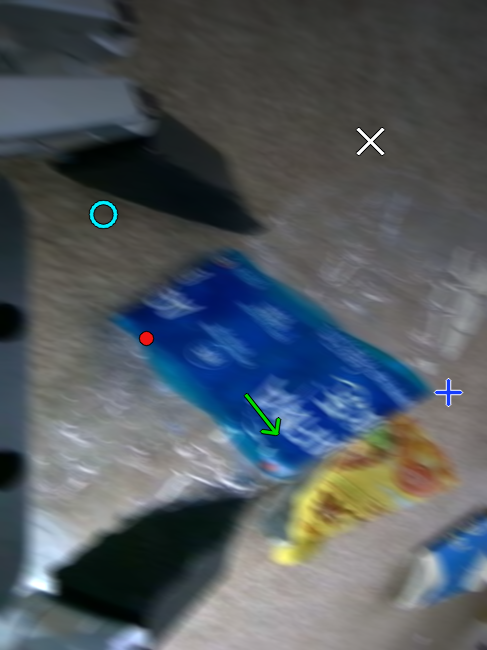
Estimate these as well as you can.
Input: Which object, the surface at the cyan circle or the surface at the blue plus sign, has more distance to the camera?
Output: The surface at the blue plus sign.
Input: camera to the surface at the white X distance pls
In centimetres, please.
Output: About 15 cm.
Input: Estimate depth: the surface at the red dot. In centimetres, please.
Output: About 11 cm.
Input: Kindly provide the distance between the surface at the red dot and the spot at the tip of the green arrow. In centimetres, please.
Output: About 5 cm.
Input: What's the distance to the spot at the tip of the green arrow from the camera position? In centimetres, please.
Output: About 10 cm.
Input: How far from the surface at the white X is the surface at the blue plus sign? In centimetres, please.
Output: About 19 cm.
